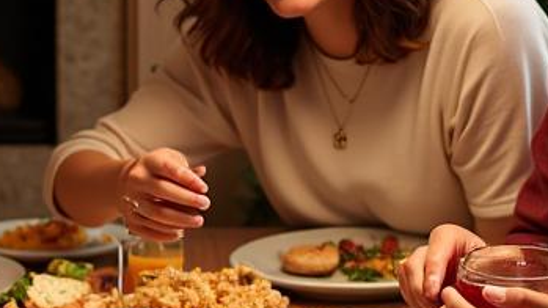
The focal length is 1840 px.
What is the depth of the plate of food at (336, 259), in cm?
252.0
